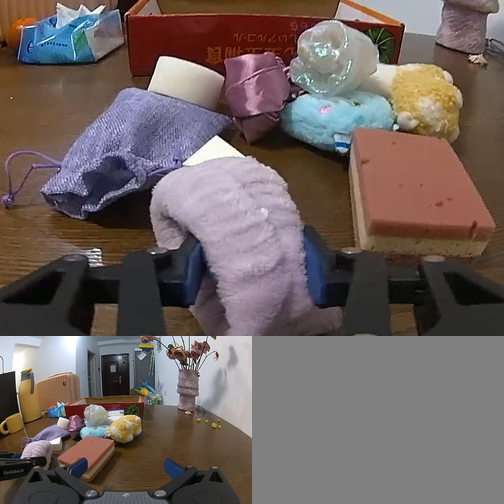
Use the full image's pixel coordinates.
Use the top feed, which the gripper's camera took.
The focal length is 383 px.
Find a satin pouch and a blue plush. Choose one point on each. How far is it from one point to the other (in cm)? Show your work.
Satin pouch: pixel (258, 92), depth ≈ 27.8 cm
Blue plush: pixel (334, 117), depth ≈ 26.8 cm
Offset in the image plane ≈ 5.8 cm
Depth offset = 27.8 − 26.8 = 1.0 cm
Distance = √(offset in the image plane² + depth offset²) = √(5.8² + 1.0²) = 5.9 cm
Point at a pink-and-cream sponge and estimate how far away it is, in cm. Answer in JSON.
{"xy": [411, 194], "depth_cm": 19.0}
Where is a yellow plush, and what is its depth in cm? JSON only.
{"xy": [426, 102], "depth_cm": 26.9}
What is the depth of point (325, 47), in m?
0.277
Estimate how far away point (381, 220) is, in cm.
17.2
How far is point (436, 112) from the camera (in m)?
0.266
